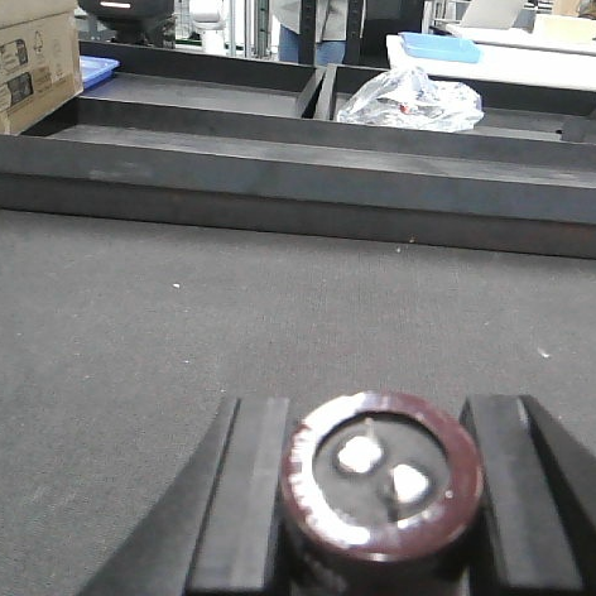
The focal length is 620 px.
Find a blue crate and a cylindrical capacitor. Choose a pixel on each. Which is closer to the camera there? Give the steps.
Blue crate: pixel (95, 68), depth ≈ 117.7 cm
Cylindrical capacitor: pixel (381, 479), depth ≈ 8.8 cm
Compare the depths: 8.8 < 117.7
Closer: cylindrical capacitor
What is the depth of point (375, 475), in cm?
8.8
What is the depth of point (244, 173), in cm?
64.6
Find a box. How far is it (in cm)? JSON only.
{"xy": [25, 59], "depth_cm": 90.6}
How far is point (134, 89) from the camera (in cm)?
120.4
